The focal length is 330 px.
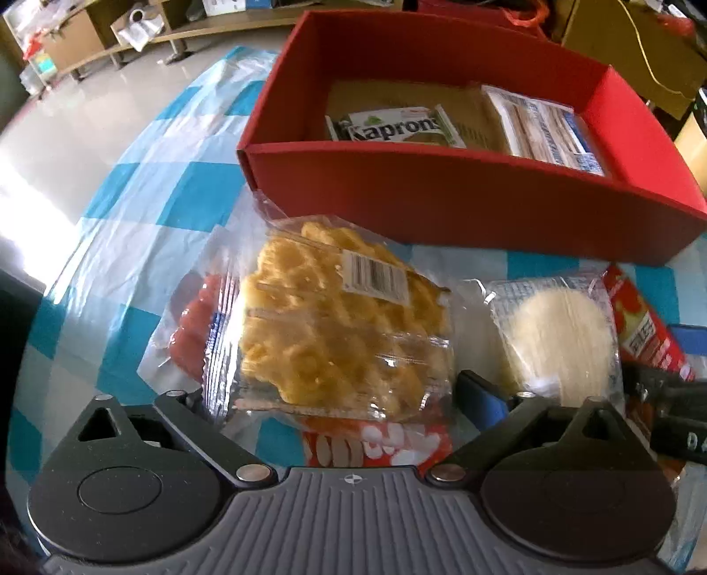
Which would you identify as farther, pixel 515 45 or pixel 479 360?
pixel 515 45

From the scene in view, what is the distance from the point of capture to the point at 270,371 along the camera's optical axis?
0.10m

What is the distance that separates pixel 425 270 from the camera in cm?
16.9

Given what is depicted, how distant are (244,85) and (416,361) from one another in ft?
0.91

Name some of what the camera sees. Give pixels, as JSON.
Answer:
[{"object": "clear-wrapped yellow waffle", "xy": [336, 327]}]

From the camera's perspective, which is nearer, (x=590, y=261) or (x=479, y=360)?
(x=479, y=360)

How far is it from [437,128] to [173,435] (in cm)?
21.0

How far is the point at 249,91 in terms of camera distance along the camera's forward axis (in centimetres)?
23.6

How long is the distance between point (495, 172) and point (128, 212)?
22.9cm

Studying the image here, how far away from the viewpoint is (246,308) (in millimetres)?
101

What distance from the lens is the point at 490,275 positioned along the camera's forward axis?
0.17m

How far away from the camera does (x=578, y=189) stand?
0.386ft

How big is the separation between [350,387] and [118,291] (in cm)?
16.4

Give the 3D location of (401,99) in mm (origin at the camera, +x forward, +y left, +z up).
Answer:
(226, -38, 158)

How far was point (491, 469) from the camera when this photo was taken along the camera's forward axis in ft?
0.20

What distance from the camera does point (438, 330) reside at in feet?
0.40

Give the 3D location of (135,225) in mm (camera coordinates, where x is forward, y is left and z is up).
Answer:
(186, 147, 50)

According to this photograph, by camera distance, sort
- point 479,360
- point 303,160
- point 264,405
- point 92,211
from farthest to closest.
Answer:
point 92,211, point 479,360, point 303,160, point 264,405
